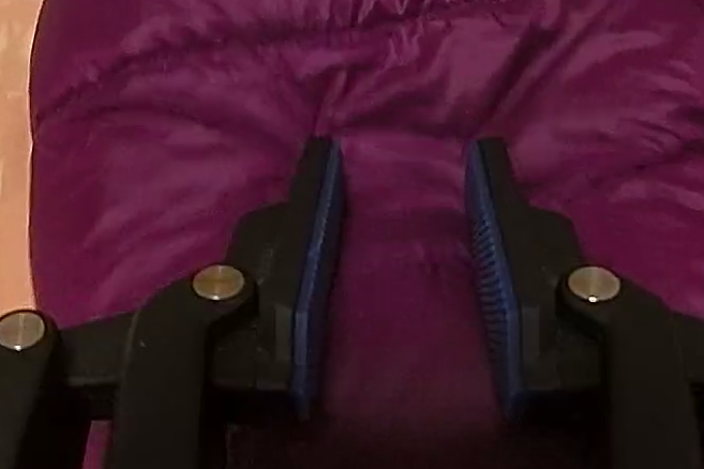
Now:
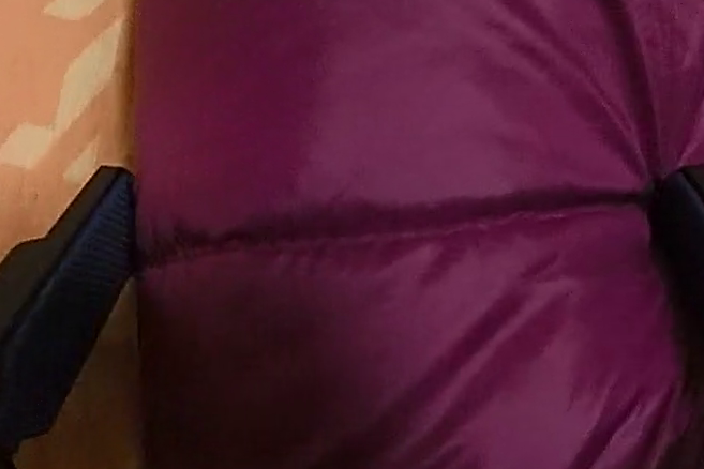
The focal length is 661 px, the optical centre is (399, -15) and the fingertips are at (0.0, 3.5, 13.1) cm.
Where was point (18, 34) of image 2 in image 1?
[16, 272]
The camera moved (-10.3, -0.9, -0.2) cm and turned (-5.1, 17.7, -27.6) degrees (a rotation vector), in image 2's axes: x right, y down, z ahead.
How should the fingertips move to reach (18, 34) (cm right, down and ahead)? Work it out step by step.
In image 1: (16, 272)
Lens distortion: too large to triangulate
Depth by eye ≈ 11.3 cm
Right of the camera ≈ -7.4 cm
Down from the camera ≈ 1.0 cm
Offset = (right, down, depth) - fingertips = (-7.4, 1.0, 11.3) - (0.0, 3.5, 13.1) = (-7.4, -2.5, -1.8) cm
Would closing now pinch that exact spot? no
